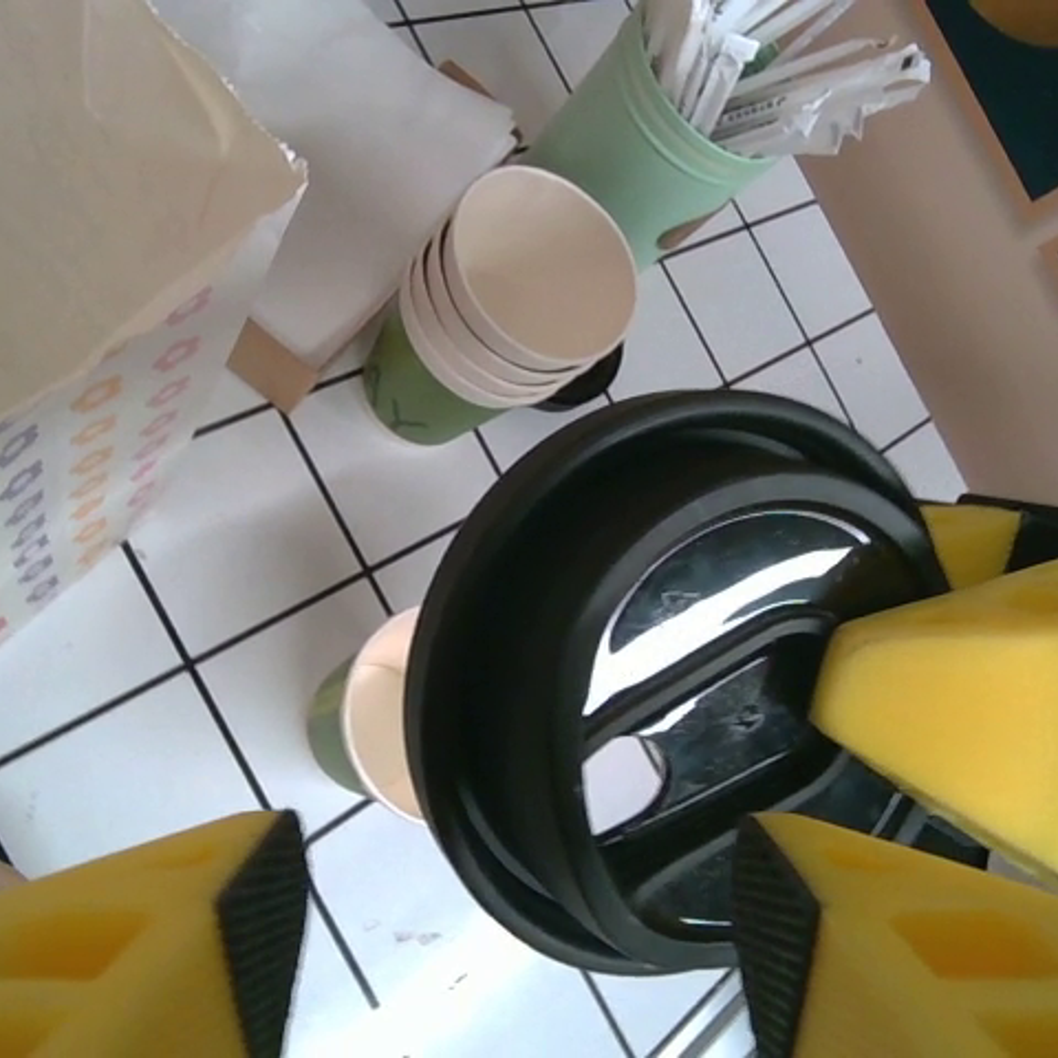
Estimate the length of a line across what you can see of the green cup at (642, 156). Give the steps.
Actual size ≈ 9.6 cm
Endpoints: (579, 86), (700, 219)
Size in the image = √((700 - 579)² + (219 - 86)²) = 180 px
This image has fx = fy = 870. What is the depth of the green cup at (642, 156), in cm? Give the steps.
Depth = focal length · actual size / size in the image = 870 · 9.6 / 180 = 46.4 cm
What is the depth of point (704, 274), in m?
0.62
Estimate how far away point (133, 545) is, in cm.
40.6
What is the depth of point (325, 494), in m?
0.46
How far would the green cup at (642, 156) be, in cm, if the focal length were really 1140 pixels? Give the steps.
Depth = focal length · actual size / size in the image = 1140 · 9.6 / 180 = 60.8 cm
